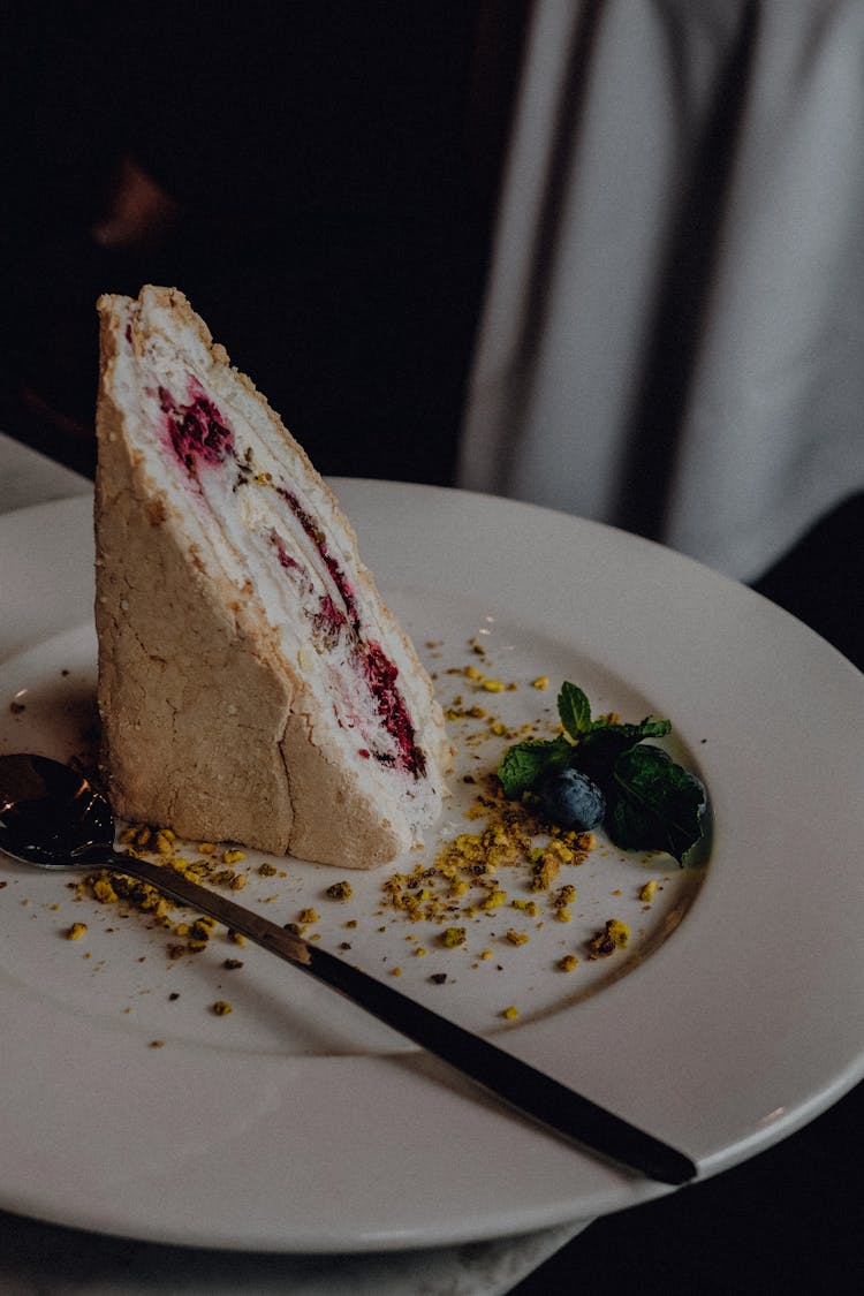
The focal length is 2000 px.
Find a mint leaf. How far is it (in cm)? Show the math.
Position in the image: (654, 804)
Endpoints: (630, 749), (682, 863)
Span in pixels = sqrt((682 - 630)^2 + (863 - 749)^2) = 125 px
Actual span: about 2.6 cm
Distance from the camera = focal length * actual span / span in pixels = 2000 * 2.6 / 125 = 41.6 cm
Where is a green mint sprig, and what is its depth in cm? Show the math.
Position in the image: (620, 777)
Endpoints: (516, 743), (699, 823)
Span in pixels = sqrt((699 - 516)^2 + (823 - 743)^2) = 200 px
Actual span: about 4.3 cm
Distance from the camera = focal length * actual span / span in pixels = 2000 * 4.3 / 200 = 43.0 cm
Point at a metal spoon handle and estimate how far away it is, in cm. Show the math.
Position in the image: (436, 1033)
Endpoints: (104, 857), (689, 1179)
Span in pixels = sqrt((689 - 104)^2 + (1179 - 857)^2) = 668 px
Actual span: about 11.7 cm
Distance from the camera = focal length * actual span / span in pixels = 2000 * 11.7 / 668 = 35.0 cm
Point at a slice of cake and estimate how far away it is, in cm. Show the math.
Position in the image: (243, 618)
Endpoints: (120, 298), (341, 866)
Span in pixels = sqrt((341 - 120)^2 + (866 - 298)^2) = 609 px
Actual span: about 12.8 cm
Distance from the camera = focal length * actual span / span in pixels = 2000 * 12.8 / 609 = 42.0 cm
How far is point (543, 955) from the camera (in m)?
0.393
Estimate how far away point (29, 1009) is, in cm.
36.3
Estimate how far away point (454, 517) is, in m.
0.528
